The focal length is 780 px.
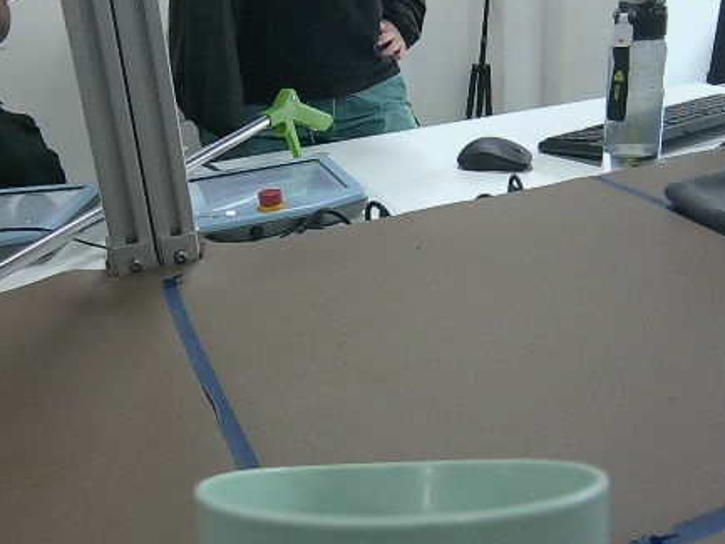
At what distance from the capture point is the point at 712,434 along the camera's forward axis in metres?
0.357

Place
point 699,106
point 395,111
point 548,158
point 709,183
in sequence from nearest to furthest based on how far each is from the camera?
point 709,183
point 548,158
point 699,106
point 395,111

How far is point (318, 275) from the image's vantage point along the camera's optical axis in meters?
0.559

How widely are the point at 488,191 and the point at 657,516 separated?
2.537 feet

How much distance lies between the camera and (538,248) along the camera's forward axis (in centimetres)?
57.9

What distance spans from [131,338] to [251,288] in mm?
95

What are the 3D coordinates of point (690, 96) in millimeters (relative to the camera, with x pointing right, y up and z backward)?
(599, 321, -1444)

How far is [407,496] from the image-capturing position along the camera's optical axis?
17.6 cm

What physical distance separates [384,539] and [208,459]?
0.267m

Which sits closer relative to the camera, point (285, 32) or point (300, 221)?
point (300, 221)

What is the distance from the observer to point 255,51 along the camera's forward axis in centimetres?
144.7

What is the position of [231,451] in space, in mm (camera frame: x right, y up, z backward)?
(-62, -86, -369)

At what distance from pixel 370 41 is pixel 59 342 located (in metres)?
1.131

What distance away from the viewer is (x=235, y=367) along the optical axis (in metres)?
0.443

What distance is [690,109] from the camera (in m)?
1.310

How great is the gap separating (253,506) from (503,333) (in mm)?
321

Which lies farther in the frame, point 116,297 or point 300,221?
point 300,221

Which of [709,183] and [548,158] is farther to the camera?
[548,158]

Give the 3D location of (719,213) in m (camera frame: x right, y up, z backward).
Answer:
(0.264, 0.043, -0.583)

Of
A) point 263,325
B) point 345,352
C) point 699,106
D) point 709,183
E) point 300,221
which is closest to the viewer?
point 345,352

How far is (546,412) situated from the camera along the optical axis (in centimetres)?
38.2

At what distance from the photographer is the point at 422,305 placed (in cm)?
50.4

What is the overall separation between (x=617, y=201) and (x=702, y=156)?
165 millimetres
